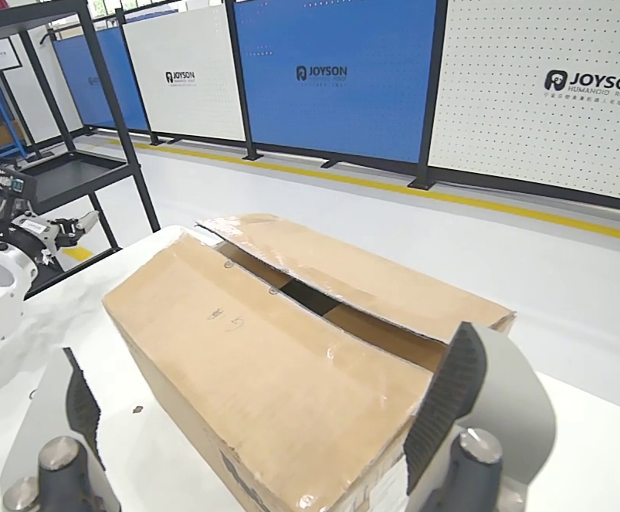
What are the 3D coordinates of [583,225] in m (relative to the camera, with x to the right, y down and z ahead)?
(1.392, -0.141, 2.020)

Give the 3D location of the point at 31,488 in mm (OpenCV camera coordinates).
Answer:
(-57, 47, 66)

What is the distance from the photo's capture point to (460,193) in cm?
240.7

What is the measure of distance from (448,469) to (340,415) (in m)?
0.169

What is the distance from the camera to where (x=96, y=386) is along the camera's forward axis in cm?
47.3

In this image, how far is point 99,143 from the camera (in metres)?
3.384

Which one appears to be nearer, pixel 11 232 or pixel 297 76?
pixel 11 232

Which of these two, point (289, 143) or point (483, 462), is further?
point (289, 143)

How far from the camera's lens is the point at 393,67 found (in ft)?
7.747

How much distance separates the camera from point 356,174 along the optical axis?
109.48 inches

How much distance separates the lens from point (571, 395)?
16.77 inches

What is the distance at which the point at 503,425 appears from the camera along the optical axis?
0.253 feet

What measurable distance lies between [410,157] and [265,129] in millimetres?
1194

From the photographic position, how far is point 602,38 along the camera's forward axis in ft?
5.854

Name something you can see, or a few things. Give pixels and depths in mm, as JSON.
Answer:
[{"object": "box", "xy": [289, 358], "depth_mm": 271}]

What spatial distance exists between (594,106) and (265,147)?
83.46 inches

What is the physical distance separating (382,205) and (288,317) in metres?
2.112

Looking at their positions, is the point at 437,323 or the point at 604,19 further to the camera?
the point at 604,19
